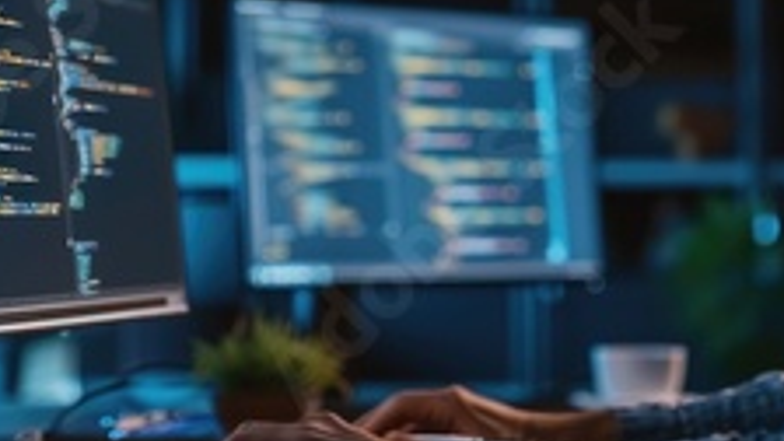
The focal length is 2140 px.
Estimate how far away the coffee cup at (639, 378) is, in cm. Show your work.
Endpoints: (592, 374), (687, 374)
Actual span: about 11.0 cm
Apparent span = 687 - 592 = 95 px
Depth = focal length * actual span / apparent span = 2140 * 11.0 / 95 = 247.8 cm
